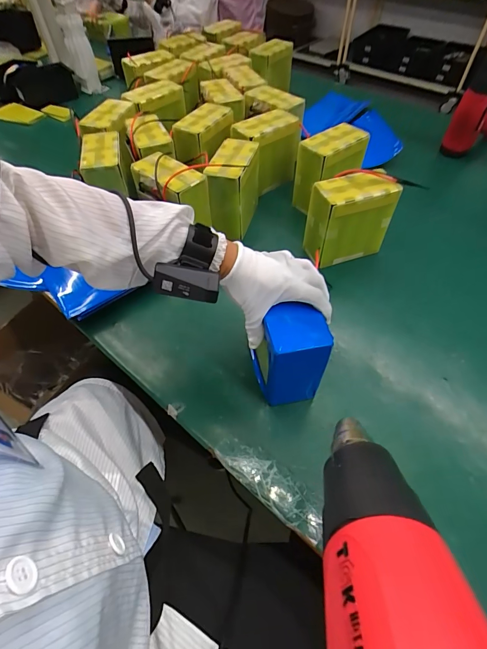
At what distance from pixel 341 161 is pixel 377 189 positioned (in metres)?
0.160

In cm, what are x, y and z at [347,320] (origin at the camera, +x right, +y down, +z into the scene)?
(18.0, -0.7, 58.8)

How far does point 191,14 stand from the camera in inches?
62.93

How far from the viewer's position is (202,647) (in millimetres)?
363

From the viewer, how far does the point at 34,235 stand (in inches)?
12.32

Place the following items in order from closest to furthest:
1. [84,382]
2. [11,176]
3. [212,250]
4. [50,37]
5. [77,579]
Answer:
[77,579] → [11,176] → [212,250] → [84,382] → [50,37]

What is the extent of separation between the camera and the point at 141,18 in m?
1.611

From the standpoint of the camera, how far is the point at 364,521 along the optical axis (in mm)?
178

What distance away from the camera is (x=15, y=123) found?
1046mm

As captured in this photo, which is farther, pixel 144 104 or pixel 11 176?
pixel 144 104

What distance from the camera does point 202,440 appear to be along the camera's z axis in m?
0.475

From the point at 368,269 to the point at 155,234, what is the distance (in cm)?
44.0

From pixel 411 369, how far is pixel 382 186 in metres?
0.315

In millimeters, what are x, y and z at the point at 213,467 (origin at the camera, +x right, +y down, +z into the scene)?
(-88, 422, 1003)

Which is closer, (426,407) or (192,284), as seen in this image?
(192,284)

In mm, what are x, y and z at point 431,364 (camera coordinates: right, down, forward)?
(294, 62, 533)

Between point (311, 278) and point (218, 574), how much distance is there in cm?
40.2

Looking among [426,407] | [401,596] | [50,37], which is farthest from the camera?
[50,37]

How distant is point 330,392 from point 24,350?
101.3cm

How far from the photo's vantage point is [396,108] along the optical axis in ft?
3.311

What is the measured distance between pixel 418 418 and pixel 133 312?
1.617 feet

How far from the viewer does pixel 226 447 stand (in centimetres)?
47.3

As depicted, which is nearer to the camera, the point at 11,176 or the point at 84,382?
the point at 11,176
